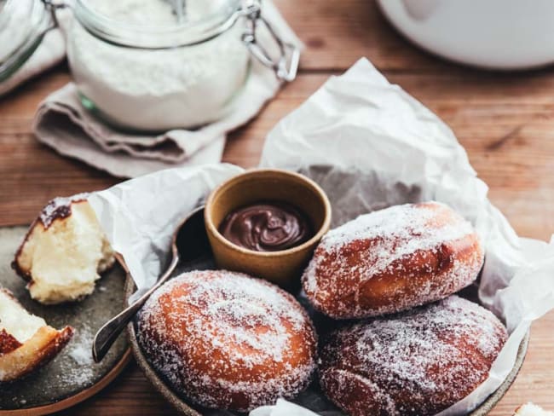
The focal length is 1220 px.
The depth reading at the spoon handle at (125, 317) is 580 mm.
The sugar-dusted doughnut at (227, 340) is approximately 84 mm in width.
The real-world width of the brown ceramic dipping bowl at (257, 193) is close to 65 mm.
